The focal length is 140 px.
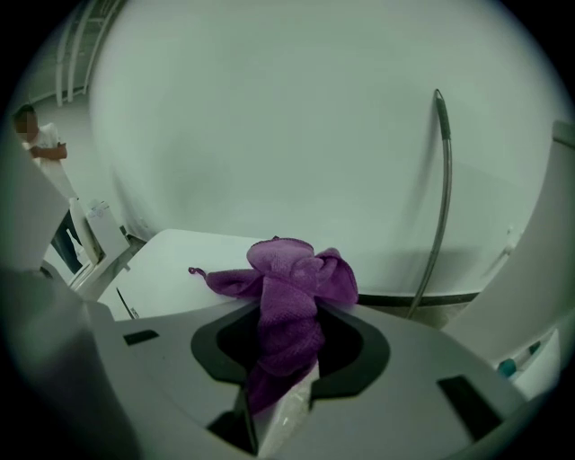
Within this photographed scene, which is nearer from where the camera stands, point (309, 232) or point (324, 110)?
point (324, 110)

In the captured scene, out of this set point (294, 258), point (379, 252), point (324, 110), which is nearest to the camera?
point (294, 258)

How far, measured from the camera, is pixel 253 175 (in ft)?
1.270

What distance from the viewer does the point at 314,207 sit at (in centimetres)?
38.8

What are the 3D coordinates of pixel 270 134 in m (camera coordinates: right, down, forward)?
(-0.049, -0.245, 0.306)

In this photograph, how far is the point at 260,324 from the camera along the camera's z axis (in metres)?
0.079

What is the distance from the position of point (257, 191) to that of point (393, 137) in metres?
0.393

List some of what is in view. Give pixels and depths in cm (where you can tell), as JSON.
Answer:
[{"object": "cloth", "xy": [285, 296], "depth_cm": 8.6}, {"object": "grey hose", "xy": [445, 199]}]

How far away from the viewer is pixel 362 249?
1.344 ft

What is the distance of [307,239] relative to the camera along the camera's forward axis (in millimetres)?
457

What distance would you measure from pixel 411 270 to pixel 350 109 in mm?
546

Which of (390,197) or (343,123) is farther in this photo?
(390,197)

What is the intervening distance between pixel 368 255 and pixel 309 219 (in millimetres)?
236

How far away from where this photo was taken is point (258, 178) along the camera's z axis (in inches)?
15.24

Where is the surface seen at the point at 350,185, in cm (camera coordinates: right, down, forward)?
(15.5, -11.3, 32.1)

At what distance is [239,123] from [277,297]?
42.7 cm

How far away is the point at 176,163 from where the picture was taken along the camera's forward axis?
444 millimetres

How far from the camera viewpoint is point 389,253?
15.21 inches
